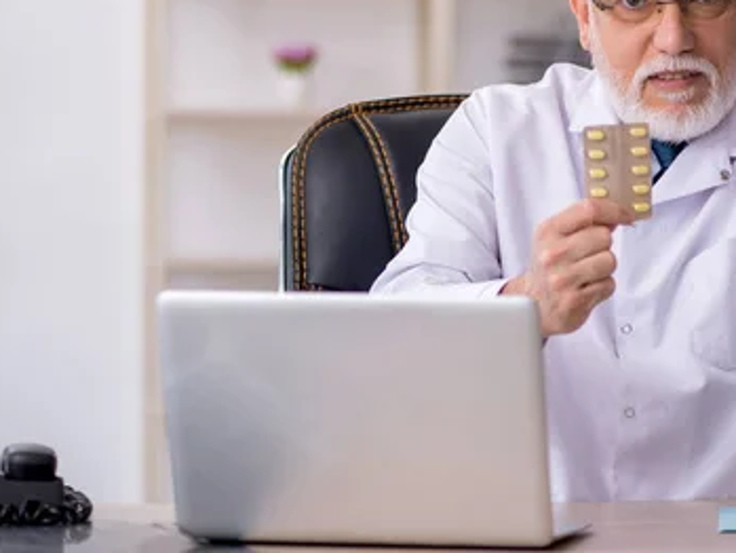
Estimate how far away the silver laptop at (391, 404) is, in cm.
147.6
